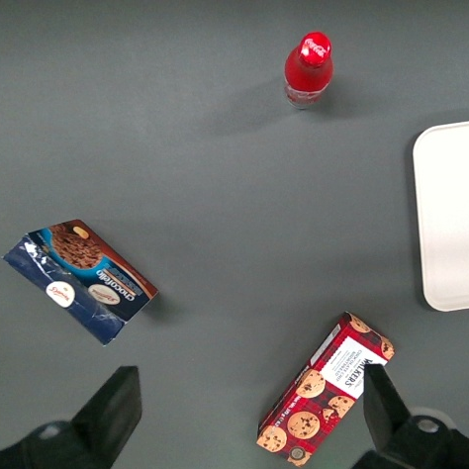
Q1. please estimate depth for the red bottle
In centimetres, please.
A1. Maybe 34.9cm.

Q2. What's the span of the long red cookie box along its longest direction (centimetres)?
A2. Approximately 23.5cm.

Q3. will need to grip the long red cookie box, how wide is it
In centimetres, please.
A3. Something like 8.6cm.

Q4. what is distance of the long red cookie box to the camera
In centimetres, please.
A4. Roughly 54.1cm.

